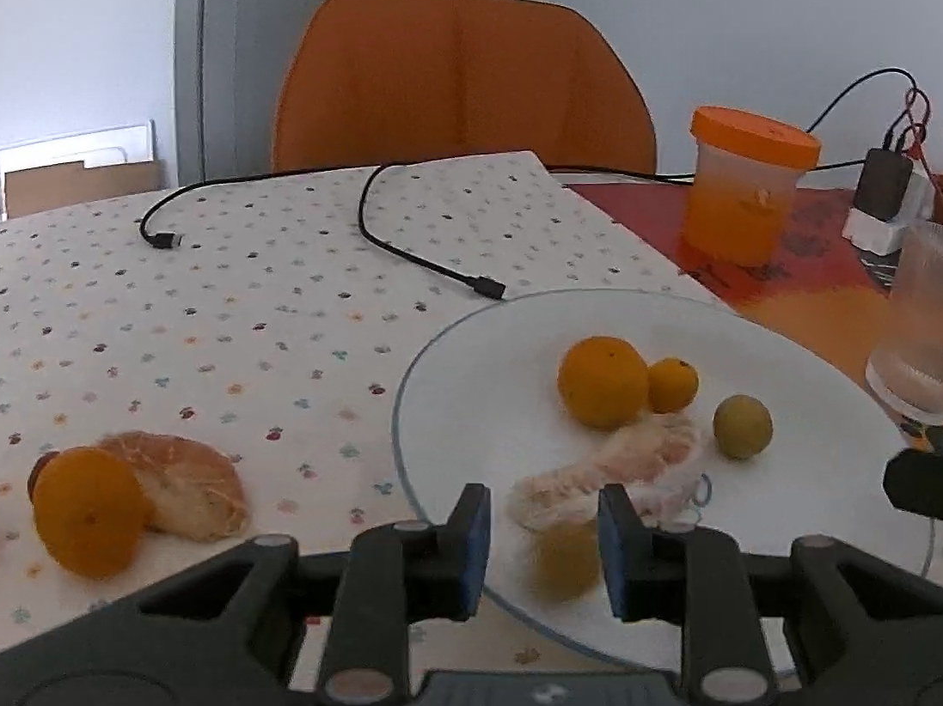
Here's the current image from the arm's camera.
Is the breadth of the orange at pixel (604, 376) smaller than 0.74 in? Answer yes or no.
no
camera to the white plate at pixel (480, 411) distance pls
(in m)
0.256 m or so.
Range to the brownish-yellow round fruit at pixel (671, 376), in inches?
Depth: 11.4 in.
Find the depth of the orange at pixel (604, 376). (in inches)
About 10.6 in.
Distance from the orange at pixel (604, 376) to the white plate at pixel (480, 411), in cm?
Looks like 5.4 cm.
